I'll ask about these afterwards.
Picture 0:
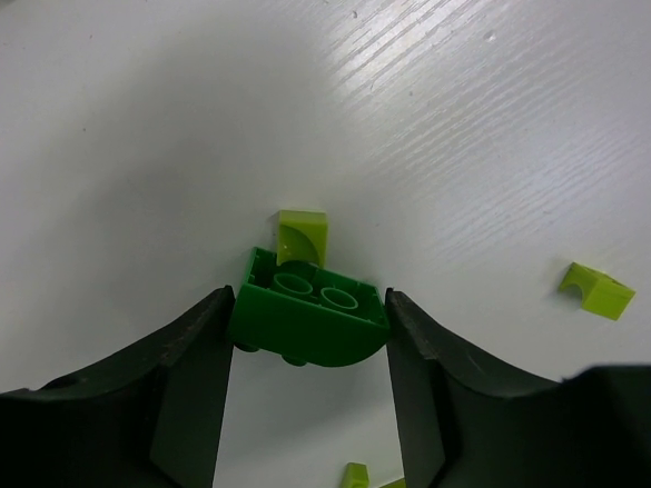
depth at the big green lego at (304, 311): 4.9 inches.
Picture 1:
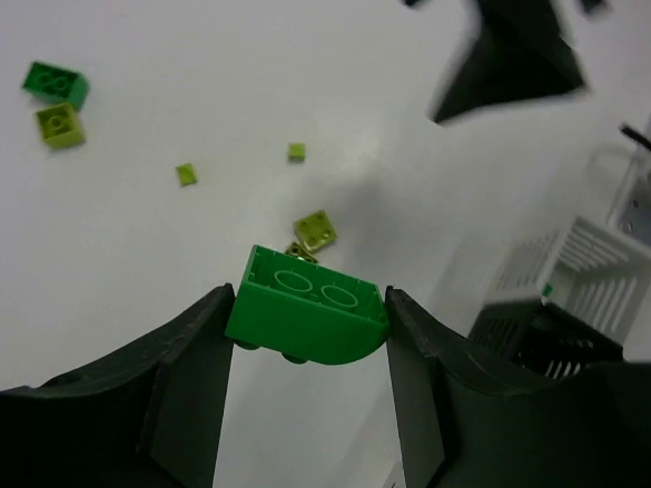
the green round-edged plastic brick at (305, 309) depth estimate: 5.0 inches.
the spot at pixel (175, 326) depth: 4.2 inches.
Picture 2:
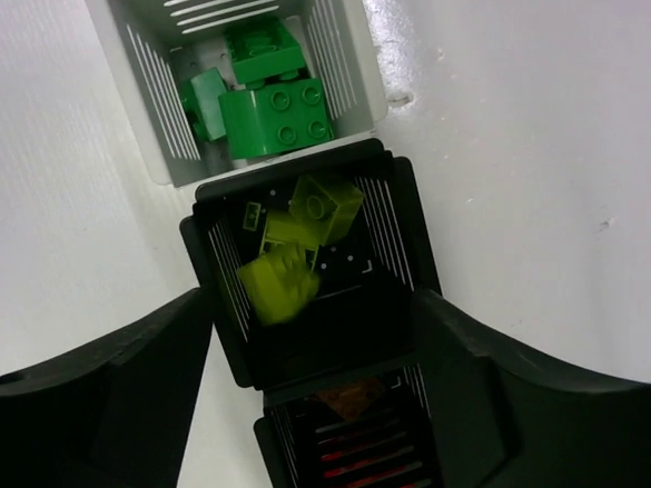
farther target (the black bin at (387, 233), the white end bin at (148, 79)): The black bin.
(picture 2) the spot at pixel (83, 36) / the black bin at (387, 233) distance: 7.5 inches.
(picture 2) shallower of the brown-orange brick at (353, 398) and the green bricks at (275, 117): The green bricks.
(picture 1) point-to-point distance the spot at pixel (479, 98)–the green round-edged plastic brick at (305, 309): 6.6 inches.
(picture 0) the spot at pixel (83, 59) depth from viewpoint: 5.1 inches.
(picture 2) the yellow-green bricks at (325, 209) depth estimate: 9.0 inches.
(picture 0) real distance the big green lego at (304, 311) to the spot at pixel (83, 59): 3.9 inches.
